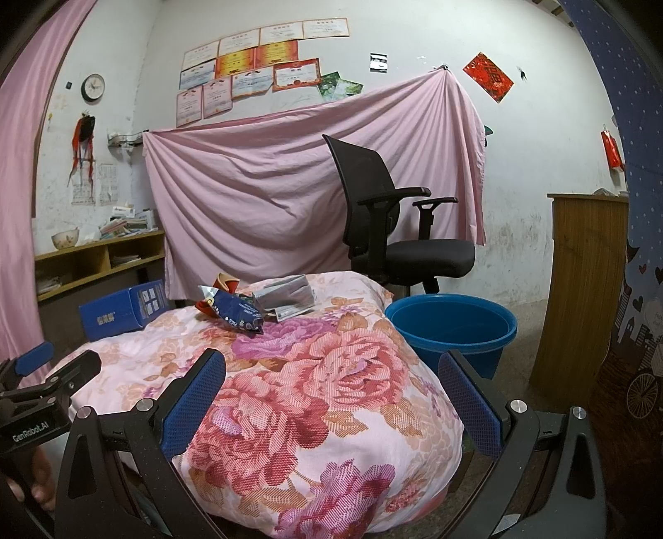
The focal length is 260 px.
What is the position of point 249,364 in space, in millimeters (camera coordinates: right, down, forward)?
(-86, 95, 259)

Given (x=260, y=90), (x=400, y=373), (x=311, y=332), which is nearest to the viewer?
(x=400, y=373)

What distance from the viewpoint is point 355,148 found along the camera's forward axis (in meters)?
1.01

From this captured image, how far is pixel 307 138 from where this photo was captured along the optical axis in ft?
3.88

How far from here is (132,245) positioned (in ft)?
3.58

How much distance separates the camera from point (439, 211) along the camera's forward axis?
1240 millimetres

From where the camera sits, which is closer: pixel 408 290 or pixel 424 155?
pixel 408 290

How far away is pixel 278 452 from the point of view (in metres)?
0.15

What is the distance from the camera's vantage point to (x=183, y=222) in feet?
4.07

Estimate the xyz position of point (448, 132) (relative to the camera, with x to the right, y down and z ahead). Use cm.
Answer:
(66.6, -80.6, 113.7)

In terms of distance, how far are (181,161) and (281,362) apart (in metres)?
1.43

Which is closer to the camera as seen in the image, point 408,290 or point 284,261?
point 408,290

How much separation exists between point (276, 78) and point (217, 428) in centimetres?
161.5

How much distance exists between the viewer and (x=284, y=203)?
4.098ft

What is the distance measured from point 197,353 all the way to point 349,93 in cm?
144.1

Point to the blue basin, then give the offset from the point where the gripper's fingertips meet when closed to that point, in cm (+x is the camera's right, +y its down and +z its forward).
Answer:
(452,328), offset (29.3, 8.4, 41.7)

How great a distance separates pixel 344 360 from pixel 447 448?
0.14 metres

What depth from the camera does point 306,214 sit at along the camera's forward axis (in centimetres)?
124.9
